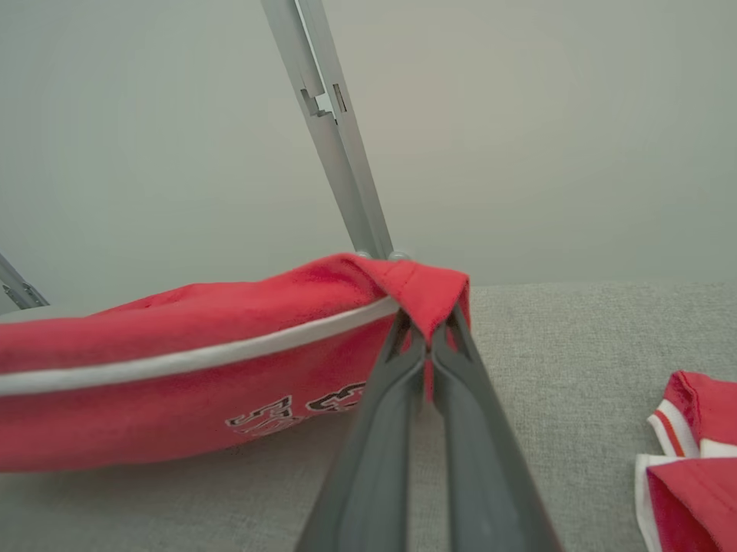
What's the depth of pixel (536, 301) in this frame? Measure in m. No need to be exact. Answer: 0.28 metres
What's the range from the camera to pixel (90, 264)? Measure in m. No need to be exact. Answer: 0.96 metres
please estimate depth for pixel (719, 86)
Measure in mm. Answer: 357 millimetres
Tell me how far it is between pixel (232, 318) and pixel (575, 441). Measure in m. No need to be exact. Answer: 0.17 metres
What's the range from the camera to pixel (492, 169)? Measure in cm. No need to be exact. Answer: 50 centimetres
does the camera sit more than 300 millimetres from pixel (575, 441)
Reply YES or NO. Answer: NO
